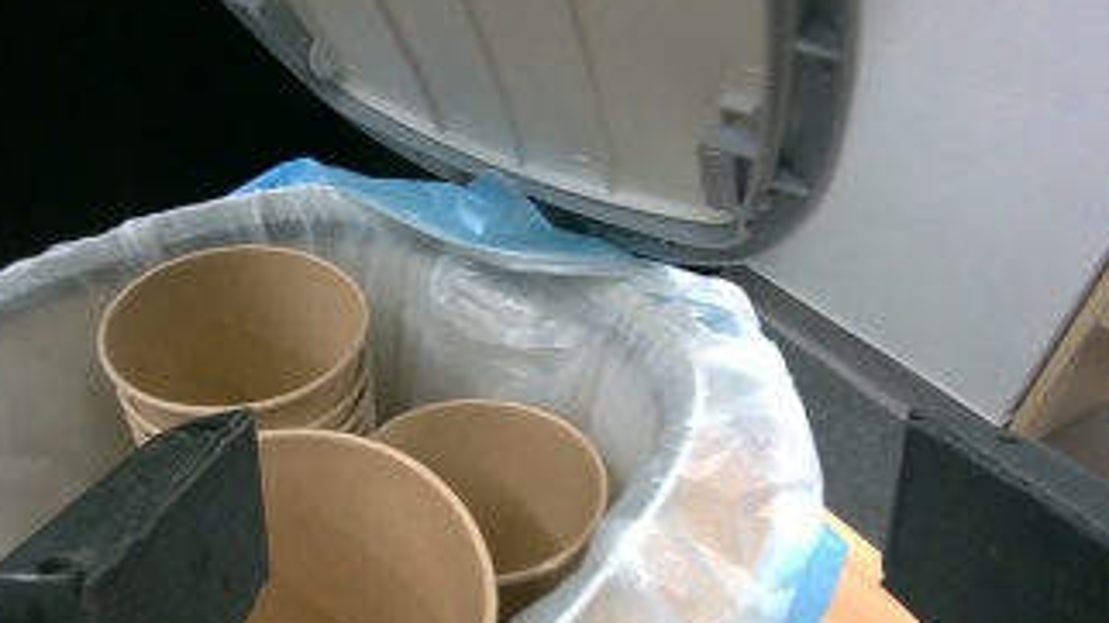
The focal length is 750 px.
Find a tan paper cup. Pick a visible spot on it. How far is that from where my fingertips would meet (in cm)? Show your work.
Where the fingertips would meet: pixel (570, 439), depth ≈ 11.2 cm
Tan paper cup: pixel (232, 332), depth ≈ 24.8 cm
Forward = object depth - fingertip depth = 24.8 - 11.2 = 13.6 cm
Right of the fingertips ≈ -10.1 cm
Down from the fingertips ≈ -2.8 cm
Distance = √(forward² + right² + down²) = √(13.6² + (-10.1)² + (-2.8)²) = 17.2 cm
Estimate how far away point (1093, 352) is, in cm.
135.9
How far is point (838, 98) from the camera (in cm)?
12.6
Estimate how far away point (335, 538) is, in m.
0.18
